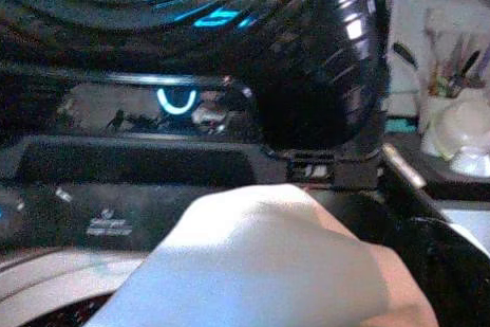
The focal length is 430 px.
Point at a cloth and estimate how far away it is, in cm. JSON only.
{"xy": [259, 275], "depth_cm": 6.1}
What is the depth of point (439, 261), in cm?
7.1
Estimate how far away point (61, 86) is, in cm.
35.2
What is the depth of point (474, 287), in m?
0.065
